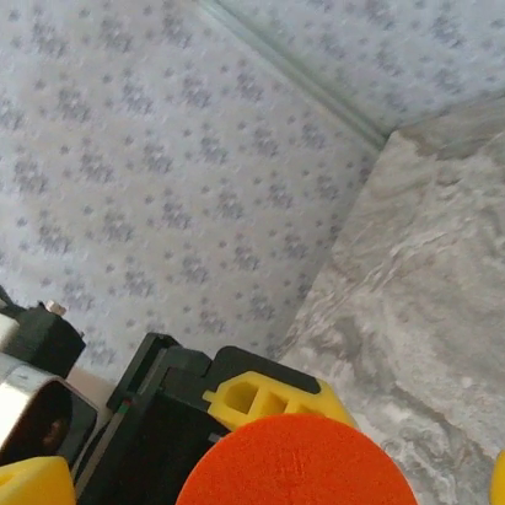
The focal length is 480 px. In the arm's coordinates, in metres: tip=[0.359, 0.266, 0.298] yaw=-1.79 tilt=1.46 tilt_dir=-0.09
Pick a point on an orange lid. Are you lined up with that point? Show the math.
Orange lid: pixel (295, 503)
Going straight down, the gripper lands at: (282, 477)
Gap right in the image ≈ 0.002 m
Gap up in the image ≈ -0.007 m
Image right, in the arm's axes = (cos(yaw), sin(yaw)) = (cos(-1.79), sin(-1.79)) = (-0.217, -0.976)
Image up, in the arm's axes = (-sin(yaw), cos(yaw)) = (0.976, -0.217)
Move = gap right · image right + gap up · image up = 0.002 · (-0.217, -0.976) + (-0.007) · (0.976, -0.217) = (-0.007, 0.000) m
Target = tip + move = (0.359, 0.266) + (-0.007, 0.000) = (0.352, 0.266) m
Distance to move = √((-0.007)² + 0.000²) = 0.007 m
Lined up (within 0.02 m)? 0.007 < 0.02, so yes
